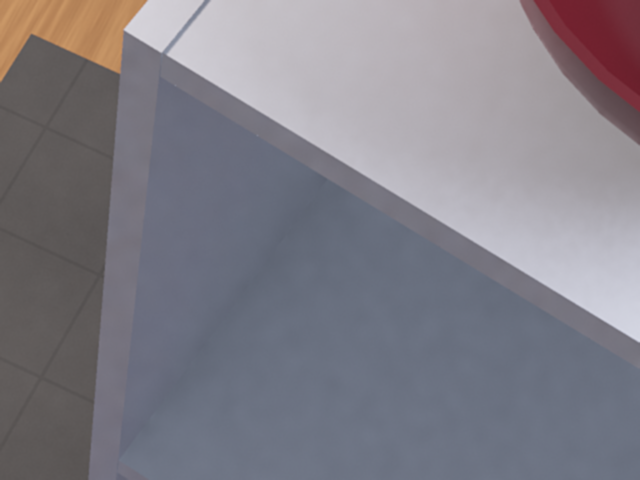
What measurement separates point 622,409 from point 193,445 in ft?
0.472

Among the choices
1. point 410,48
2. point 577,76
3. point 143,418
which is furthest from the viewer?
point 143,418

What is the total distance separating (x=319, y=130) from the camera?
0.520 metres

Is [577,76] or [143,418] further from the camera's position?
[143,418]

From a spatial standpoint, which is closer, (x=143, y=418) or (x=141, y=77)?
(x=141, y=77)

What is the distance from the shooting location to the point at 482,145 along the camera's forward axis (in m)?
0.523

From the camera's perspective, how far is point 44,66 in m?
1.103

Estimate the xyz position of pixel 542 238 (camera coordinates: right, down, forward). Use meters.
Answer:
(0.049, 0.000, 0.514)

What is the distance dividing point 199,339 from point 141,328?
3.45 inches

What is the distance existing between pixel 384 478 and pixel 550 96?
0.245 meters

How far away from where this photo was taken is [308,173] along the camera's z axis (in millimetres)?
761

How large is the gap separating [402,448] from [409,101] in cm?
24.9

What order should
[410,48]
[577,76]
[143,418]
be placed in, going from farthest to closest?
[143,418]
[410,48]
[577,76]

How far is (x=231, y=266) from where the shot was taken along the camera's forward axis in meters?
0.731

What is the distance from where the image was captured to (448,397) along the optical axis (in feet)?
2.508

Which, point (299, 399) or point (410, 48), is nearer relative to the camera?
point (410, 48)

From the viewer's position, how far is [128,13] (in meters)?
1.122

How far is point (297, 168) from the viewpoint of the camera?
0.739m

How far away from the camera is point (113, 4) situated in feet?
3.687

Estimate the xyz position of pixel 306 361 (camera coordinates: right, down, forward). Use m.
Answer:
(-0.004, 0.040, 0.764)

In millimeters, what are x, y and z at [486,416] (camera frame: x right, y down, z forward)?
(55, 58, 763)

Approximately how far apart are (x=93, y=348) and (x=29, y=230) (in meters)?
0.066

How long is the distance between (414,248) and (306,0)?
0.262 meters
